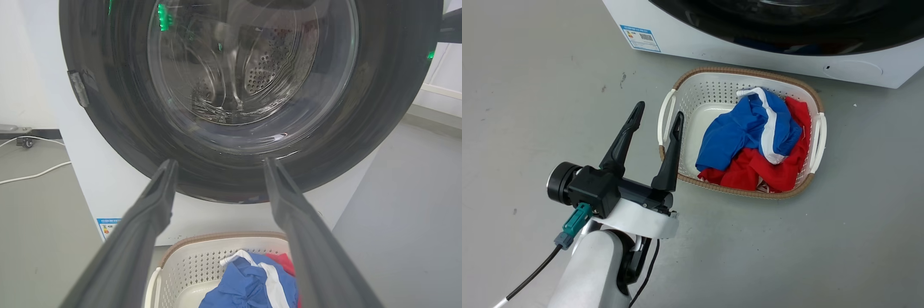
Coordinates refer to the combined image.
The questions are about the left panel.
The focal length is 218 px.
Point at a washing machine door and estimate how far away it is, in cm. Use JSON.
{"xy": [392, 107], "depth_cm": 33.2}
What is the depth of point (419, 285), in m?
0.54
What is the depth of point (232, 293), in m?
0.41
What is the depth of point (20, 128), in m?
0.90
